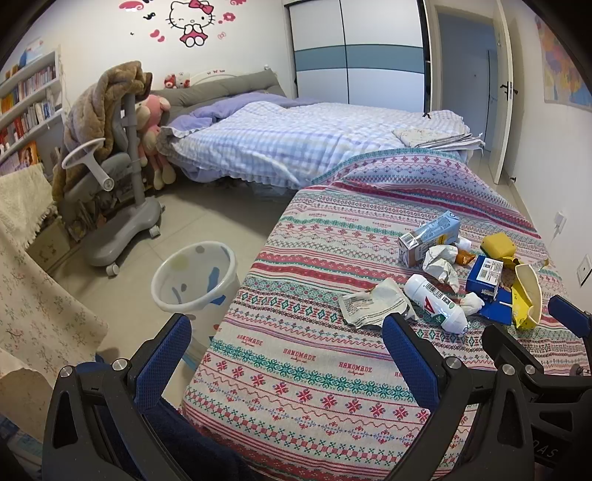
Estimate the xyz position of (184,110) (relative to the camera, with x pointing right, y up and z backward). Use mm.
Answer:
(-805, 1073, -1366)

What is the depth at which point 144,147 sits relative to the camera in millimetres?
1265

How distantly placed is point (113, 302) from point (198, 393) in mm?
797

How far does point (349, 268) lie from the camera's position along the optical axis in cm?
33.7

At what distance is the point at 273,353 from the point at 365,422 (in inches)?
5.22

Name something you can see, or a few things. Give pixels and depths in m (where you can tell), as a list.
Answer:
- white bin (194, 276): 0.479 m
- bed (296, 141): 0.673 m
- grey wheeled chair (111, 178): 0.826 m
- floral cloth (33, 289)

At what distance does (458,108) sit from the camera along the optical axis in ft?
5.48

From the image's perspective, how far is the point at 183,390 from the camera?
1.524 ft

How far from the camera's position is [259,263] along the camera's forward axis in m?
0.37

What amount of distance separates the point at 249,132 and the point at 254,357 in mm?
835

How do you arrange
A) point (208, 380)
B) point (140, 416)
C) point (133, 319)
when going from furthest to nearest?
point (133, 319), point (208, 380), point (140, 416)

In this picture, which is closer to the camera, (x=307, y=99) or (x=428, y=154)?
(x=428, y=154)

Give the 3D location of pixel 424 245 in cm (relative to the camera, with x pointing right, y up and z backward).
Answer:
(20.1, 0.6, -29.6)

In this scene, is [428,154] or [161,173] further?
[161,173]

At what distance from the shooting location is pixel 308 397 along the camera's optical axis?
8.02 inches

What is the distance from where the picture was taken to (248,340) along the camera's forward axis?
0.861 feet

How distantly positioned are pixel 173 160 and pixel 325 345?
1.46 meters

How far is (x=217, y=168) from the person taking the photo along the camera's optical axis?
99.9 cm
